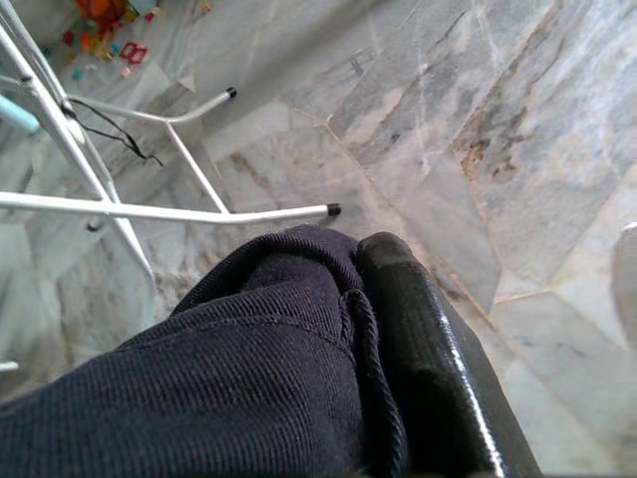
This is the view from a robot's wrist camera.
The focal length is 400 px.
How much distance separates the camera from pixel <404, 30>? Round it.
107 cm.
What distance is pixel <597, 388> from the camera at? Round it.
65 cm.
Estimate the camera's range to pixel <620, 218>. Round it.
72 cm.
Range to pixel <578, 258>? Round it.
72 cm.
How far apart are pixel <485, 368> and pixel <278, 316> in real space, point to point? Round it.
4 cm.
